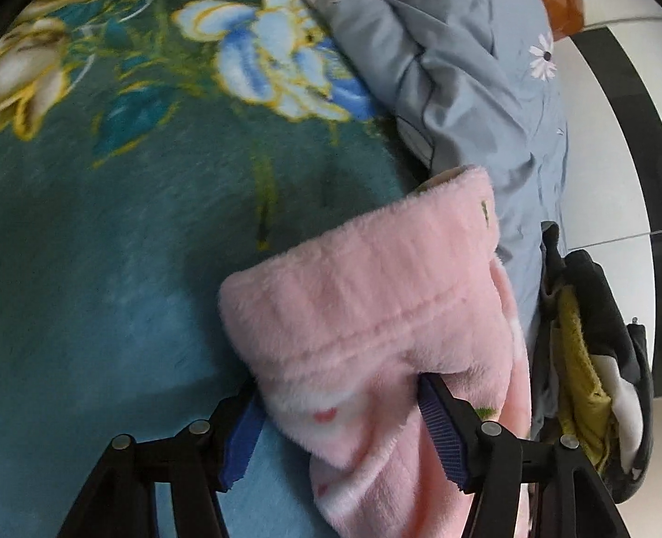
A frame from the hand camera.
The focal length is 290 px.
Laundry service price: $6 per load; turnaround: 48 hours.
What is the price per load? $6 per load
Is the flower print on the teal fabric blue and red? No, the large flower on the teal fabric is blue, white and yellow.
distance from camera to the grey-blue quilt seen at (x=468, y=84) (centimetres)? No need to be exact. Along the camera's viewing axis, the grey-blue quilt seen at (x=468, y=84) is 17 cm out.
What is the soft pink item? It is a fleecy piece of fabric, probably a garment.
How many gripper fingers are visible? There are two gripper fingers visible.
